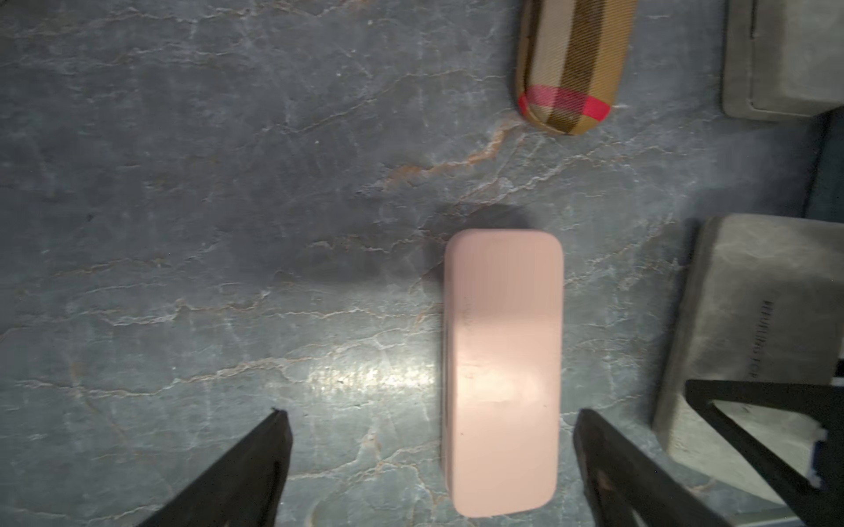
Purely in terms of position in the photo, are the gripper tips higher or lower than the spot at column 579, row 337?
In the photo, the gripper tips appear lower than the spot at column 579, row 337.
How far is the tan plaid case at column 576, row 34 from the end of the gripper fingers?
193 mm away.
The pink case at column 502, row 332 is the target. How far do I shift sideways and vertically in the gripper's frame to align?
To center the pink case at column 502, row 332 on the tool axis, the gripper moves 44 mm to the right and 23 mm down.
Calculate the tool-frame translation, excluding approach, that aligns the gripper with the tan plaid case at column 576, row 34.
Shift 81 mm to the right and 118 mm up.
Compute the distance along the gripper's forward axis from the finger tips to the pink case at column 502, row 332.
Roughly 71 mm.
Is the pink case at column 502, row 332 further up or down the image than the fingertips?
The pink case at column 502, row 332 is further up in the image.
